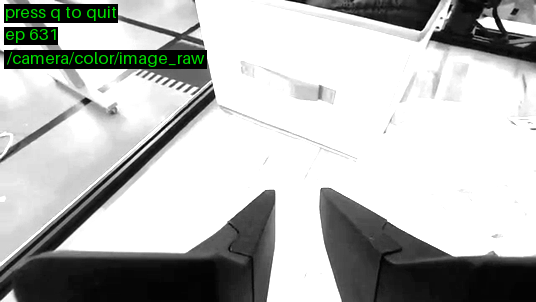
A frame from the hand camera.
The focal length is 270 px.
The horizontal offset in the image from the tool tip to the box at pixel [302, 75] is 3 cm to the right.
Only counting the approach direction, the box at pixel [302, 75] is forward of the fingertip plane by 26 cm.
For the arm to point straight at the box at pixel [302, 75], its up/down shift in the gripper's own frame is 3 cm up.
